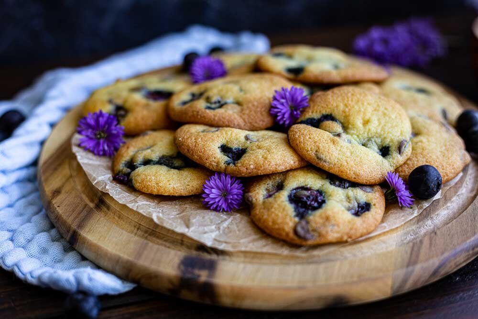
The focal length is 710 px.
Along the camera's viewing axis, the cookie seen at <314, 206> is 354 mm out.
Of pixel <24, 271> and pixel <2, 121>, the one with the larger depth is pixel <2, 121>.
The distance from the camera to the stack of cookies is 372 mm.
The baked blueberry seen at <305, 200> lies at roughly 356 mm from the camera.
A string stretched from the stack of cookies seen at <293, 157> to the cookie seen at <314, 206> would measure 31 mm.
